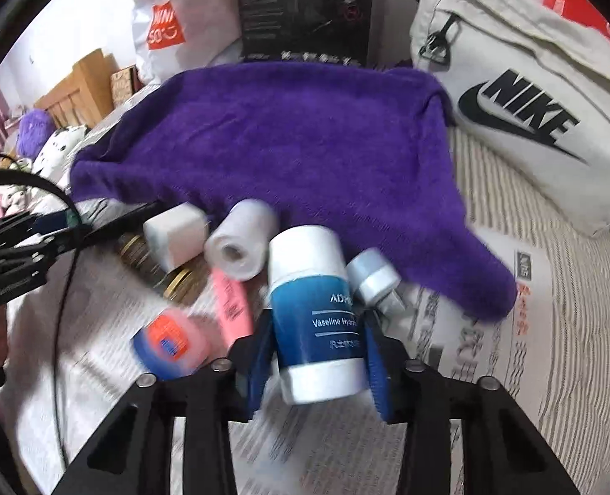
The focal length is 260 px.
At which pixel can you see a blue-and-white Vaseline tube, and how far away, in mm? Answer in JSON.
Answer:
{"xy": [309, 268], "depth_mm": 104}

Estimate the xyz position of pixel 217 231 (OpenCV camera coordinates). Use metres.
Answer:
(-0.043, -0.008, 0.120)

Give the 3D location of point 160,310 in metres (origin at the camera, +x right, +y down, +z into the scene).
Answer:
(-0.086, 0.037, 0.132)

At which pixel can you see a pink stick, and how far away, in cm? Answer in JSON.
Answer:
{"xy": [230, 301], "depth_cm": 12.3}

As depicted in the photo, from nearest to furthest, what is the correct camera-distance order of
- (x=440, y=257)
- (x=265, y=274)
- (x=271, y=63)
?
1. (x=440, y=257)
2. (x=265, y=274)
3. (x=271, y=63)

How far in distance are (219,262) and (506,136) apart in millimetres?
264

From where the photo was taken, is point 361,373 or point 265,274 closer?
point 361,373

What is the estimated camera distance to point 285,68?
0.797 feet

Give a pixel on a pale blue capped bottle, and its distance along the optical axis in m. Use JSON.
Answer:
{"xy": [374, 277], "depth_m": 0.113}

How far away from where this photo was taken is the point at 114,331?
0.123m

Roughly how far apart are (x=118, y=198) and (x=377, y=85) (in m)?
0.272

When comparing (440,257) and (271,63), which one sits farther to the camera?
(271,63)

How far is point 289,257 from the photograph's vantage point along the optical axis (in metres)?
0.109

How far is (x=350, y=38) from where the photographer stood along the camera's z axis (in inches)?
10.35

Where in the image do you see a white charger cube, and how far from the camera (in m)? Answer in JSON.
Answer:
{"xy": [174, 235], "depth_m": 0.123}

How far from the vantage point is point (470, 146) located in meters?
0.207

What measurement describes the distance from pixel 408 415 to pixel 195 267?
0.437 ft

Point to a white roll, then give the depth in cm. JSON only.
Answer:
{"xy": [243, 243], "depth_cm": 11.6}

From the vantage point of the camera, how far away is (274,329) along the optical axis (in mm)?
103

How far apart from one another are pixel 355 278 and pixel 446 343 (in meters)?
0.062

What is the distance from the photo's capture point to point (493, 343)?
106mm

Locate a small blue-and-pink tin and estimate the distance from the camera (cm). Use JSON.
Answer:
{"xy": [172, 339], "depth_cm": 10.4}

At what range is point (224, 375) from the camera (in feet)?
0.233
